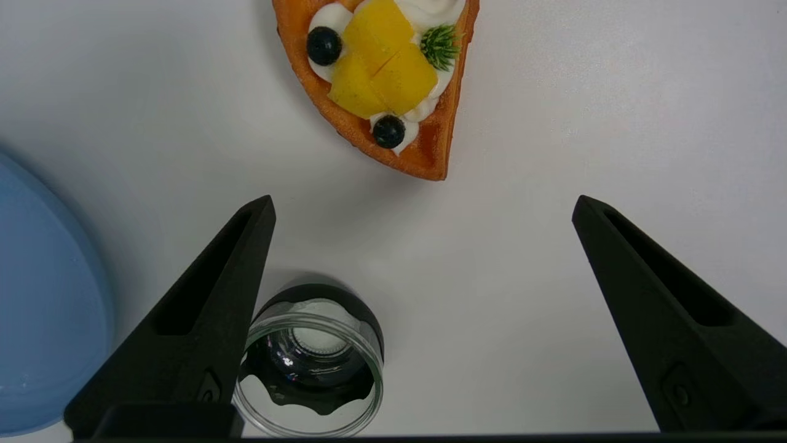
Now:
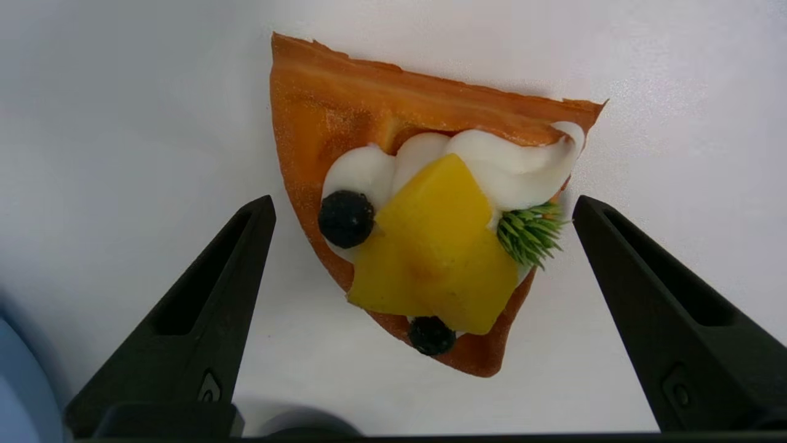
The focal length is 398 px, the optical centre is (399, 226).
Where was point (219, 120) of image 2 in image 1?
[230, 29]
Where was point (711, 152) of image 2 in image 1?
[576, 18]
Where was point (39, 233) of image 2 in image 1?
[92, 139]
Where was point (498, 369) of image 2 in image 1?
[445, 174]
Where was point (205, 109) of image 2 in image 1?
[220, 21]
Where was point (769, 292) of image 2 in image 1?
[638, 124]
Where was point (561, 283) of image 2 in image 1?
[491, 134]
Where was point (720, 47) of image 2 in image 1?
out of view
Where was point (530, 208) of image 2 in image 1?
[440, 27]
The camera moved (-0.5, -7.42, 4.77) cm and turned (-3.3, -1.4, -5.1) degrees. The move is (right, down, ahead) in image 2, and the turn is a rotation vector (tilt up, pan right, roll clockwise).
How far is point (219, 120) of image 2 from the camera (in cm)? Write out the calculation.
Same point in image 1: (230, 29)
Lens distortion: small
Without the rotation = (230, 29) rotated by (3.3, 1.4, 5.1) degrees = (256, -13)
Shift in y = -13 - 120 = -133 px
Pixels from centre = -13 - 226 = -239 px
Depth = (focal length * move down - pixels from centre * move ahead) / shift = (398 * (-7.42) - (-239) * 4.77) / (-133) = (-2953.16 - (-1140.03)) / (-133) = -1813.13 / (-133) = 13.6 cm
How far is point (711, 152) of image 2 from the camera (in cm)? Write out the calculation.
Same point in image 1: (576, 18)
Lens distortion: small
Without the rotation = (576, 18) rotated by (3.3, 1.4, 5.1) degrees = (613, 3)
Shift in y = 3 - 152 = -149 px
Pixels from centre = 3 - 226 = -223 px
Depth = (focal length * move down - pixels from centre * move ahead) / shift = (398 * (-7.42) - (-223) * 4.77) / (-149) = (-2953.16 - (-1063.71)) / (-149) = -1889.45 / (-149) = 12.7 cm
